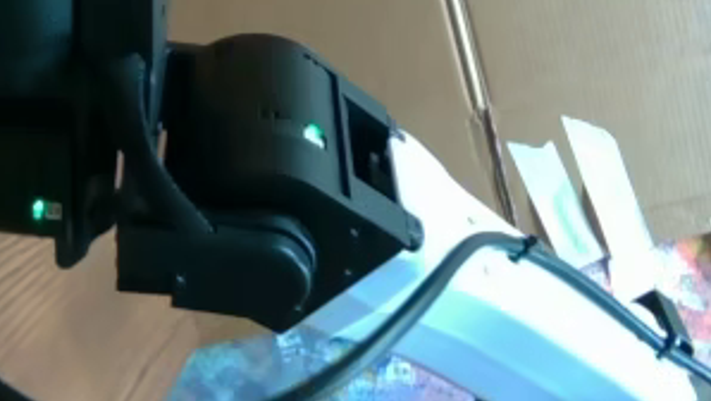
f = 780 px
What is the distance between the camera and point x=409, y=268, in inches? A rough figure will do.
roughly 10 inches
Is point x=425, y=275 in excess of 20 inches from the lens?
no
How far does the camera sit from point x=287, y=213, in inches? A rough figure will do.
roughly 8 inches
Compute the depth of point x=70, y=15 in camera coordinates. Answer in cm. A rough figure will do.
roughly 18 centimeters
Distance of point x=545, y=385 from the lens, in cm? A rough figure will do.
roughly 31 centimeters
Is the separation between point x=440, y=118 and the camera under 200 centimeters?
yes
